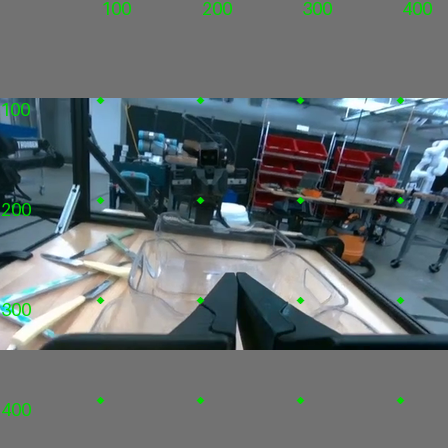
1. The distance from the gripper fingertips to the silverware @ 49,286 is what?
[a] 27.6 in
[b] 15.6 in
[b]
